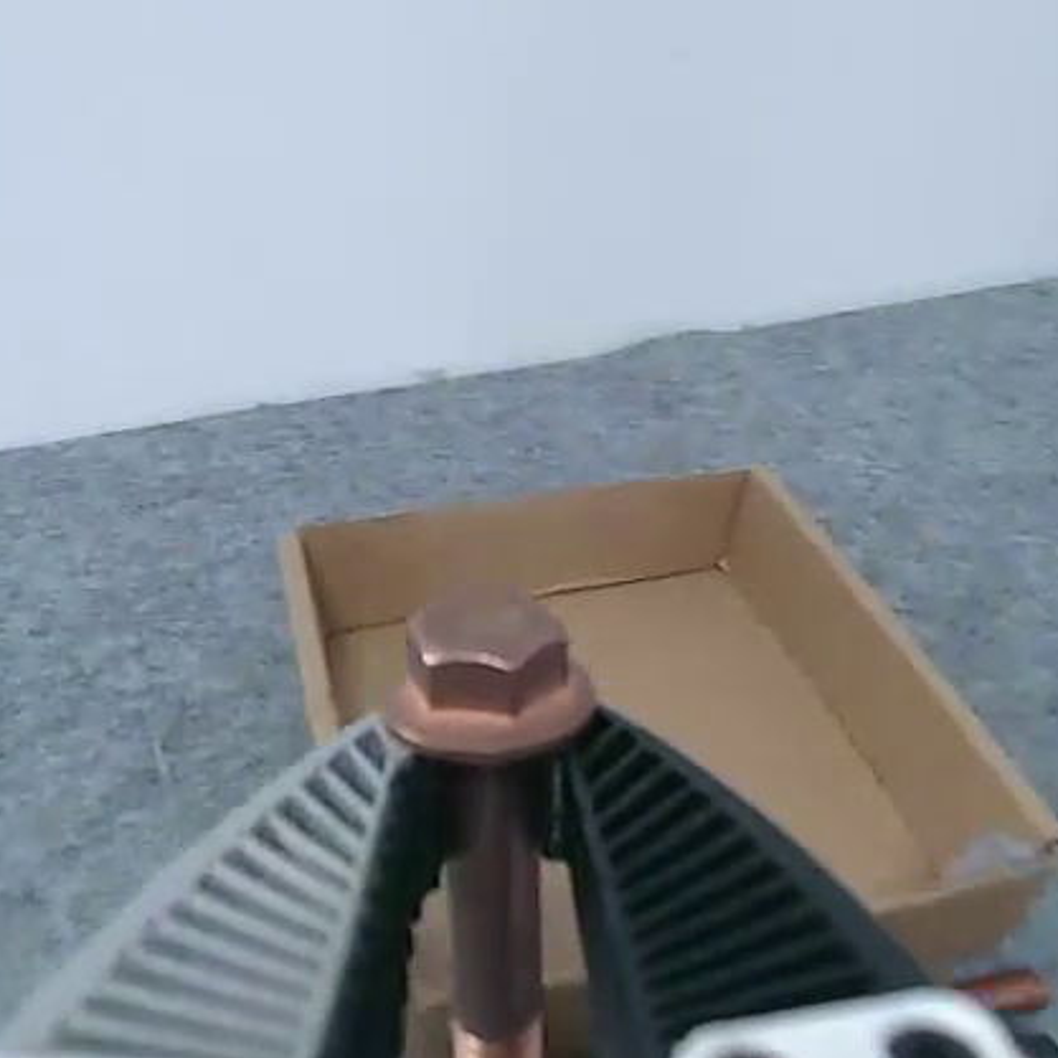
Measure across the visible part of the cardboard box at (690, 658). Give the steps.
True size ≈ 19.3 cm
Edges: (327, 523), (1026, 784)
Size in the image = √((1026 - 327)² + (784 - 523)²) = 746 px
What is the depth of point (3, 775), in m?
0.29
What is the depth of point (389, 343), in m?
0.46
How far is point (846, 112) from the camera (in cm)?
49.1
